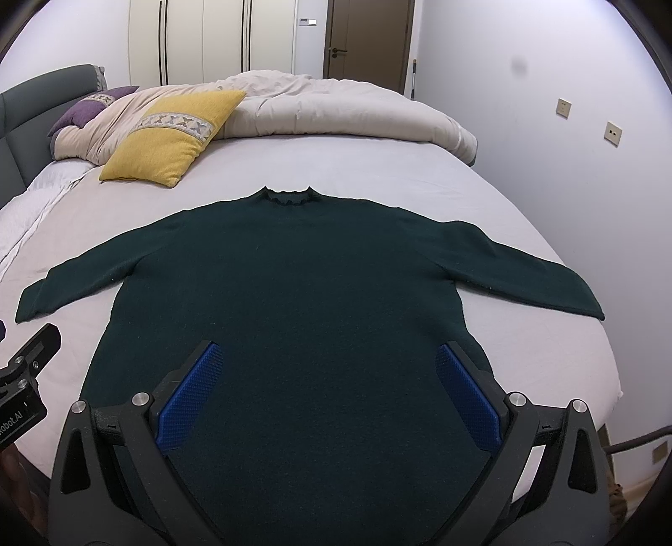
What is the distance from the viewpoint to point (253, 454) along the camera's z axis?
0.192 meters

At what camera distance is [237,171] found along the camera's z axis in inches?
25.78

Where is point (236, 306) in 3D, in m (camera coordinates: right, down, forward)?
(-0.124, 0.039, 0.315)

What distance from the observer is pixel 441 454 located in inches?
7.64

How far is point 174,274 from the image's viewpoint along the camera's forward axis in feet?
1.148

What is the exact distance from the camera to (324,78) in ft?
6.812

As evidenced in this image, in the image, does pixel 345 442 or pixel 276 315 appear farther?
pixel 276 315

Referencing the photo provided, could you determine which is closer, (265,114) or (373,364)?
(373,364)

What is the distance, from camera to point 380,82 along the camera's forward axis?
2.178 meters

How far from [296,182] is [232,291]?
370 mm

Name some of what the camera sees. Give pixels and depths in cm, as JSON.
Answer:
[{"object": "dark green sweater", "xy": [294, 294], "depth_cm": 33.4}, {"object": "rumpled duvet", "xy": [336, 109], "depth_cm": 86.5}]

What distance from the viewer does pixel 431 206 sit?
1.758 ft

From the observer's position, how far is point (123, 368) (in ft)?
0.743

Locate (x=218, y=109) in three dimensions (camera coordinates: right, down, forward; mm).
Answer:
(-422, -609, 743)

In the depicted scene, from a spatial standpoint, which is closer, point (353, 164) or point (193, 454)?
point (193, 454)

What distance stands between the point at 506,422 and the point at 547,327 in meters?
0.395

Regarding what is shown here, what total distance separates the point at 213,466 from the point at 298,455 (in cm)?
8.5

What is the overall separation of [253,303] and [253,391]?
0.119m
